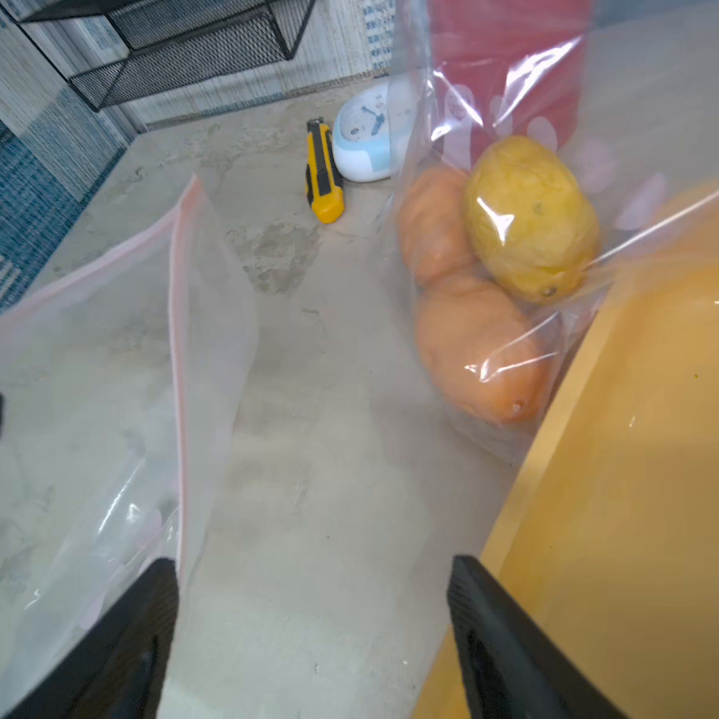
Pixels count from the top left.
For the TCP to aim directly at the yellow utility knife, the required in-plane correction is 9 millimetres right and 55 millimetres up.
The end-effector-frame vertical offset from the gripper line to the alarm clock at <361, 133> comes out to 94 millimetres up.
Lining my fingers up with the alarm clock at <361, 133> takes a sideways move of 44 millimetres right.
Counting only the direction the gripper points, the alarm clock at <361, 133> is ahead of the jaw tips by 384 millimetres.
The forward offset of the yellow utility knife from the gripper's fingertips along the tool axis is 361 millimetres.
